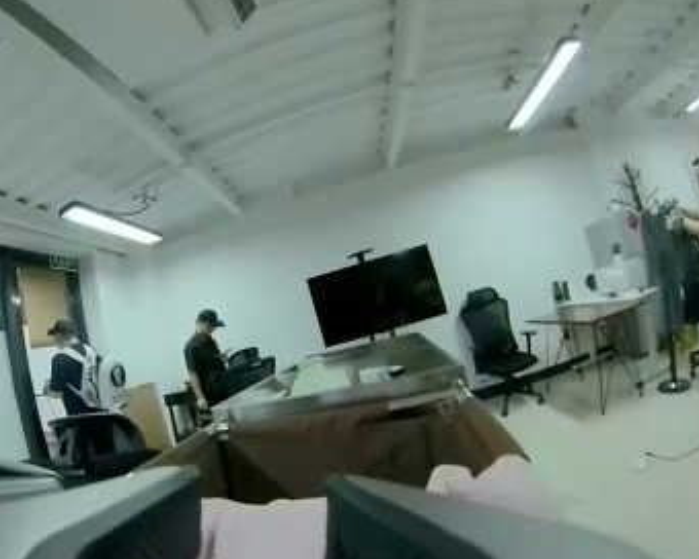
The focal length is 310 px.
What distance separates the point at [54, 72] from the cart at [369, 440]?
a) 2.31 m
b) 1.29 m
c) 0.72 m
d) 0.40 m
a
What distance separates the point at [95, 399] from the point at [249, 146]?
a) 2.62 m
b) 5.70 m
a
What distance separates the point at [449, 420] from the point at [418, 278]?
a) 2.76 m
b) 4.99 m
a
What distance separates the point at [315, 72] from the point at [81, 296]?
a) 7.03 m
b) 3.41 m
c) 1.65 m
b
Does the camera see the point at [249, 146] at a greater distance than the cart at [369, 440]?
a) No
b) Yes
b
